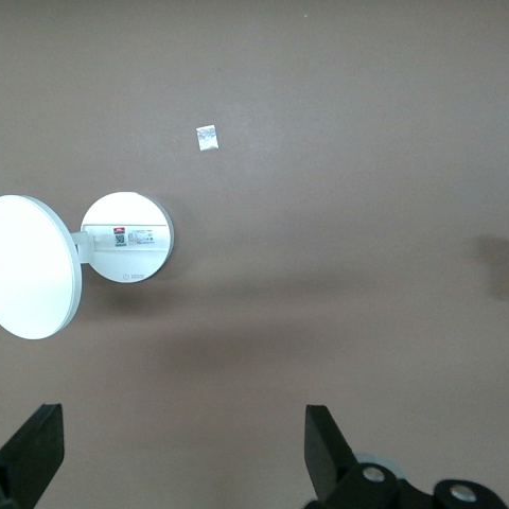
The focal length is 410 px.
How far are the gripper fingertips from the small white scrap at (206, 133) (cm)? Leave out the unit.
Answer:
43.5
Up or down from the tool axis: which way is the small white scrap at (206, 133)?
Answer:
up
